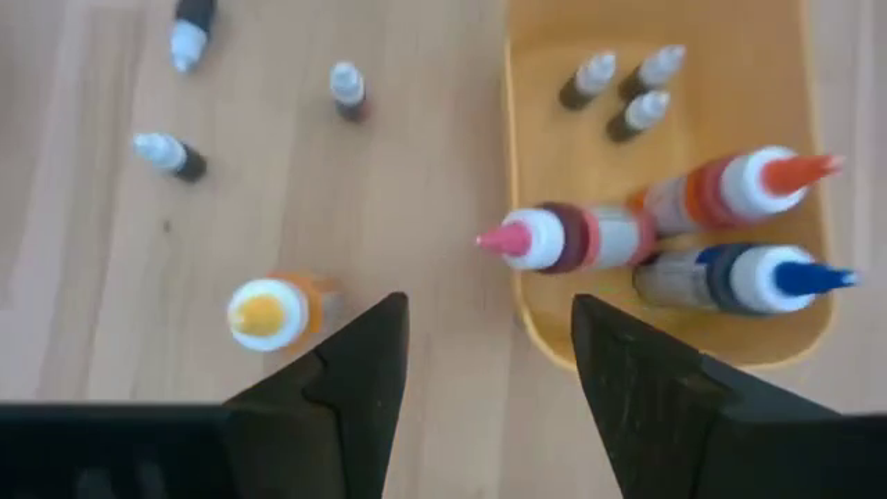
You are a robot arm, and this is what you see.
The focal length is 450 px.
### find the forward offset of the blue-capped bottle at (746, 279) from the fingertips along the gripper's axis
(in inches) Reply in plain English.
2.7 in along the approach axis.

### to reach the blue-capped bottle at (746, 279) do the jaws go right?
Yes.

